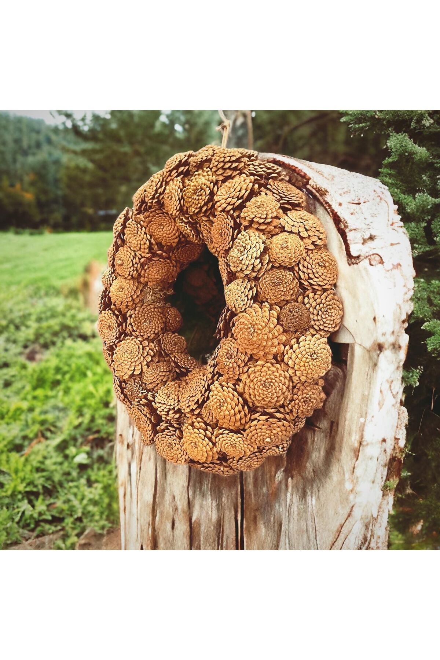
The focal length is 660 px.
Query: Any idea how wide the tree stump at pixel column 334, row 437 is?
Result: 0.330 m
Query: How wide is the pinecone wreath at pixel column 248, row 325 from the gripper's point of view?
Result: 0.360 m
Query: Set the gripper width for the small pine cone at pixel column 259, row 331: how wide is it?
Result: 0.058 m
